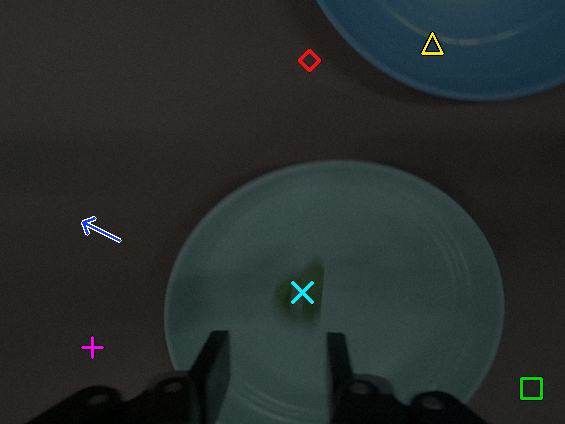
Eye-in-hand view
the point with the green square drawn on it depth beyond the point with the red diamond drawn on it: 5.7 cm
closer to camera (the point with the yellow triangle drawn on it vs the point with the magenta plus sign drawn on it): The point with the yellow triangle drawn on it
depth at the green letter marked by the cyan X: 25.3 cm
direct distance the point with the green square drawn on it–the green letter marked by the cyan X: 18.2 cm
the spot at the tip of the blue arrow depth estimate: 25.0 cm
